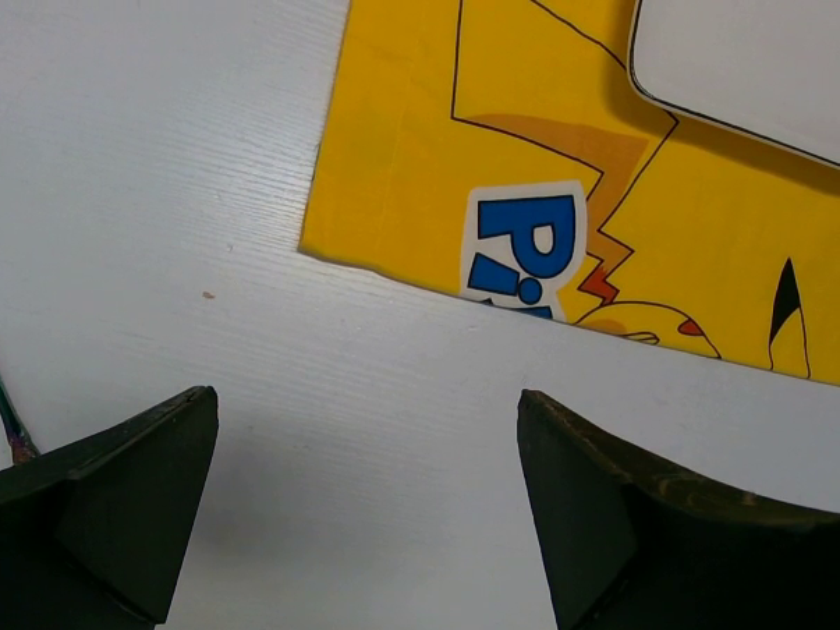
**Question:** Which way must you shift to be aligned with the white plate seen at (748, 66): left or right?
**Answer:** right

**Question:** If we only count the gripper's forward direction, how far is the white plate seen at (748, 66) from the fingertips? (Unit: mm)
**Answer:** 281

